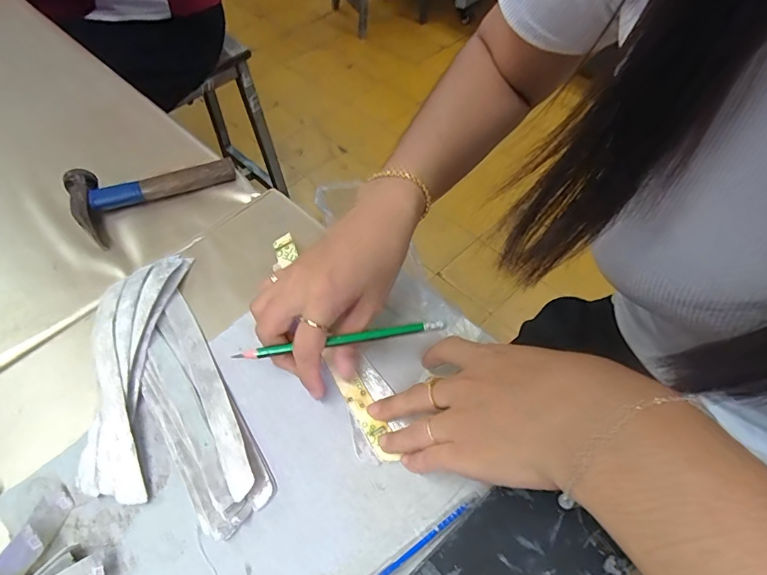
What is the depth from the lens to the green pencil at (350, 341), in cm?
30.4
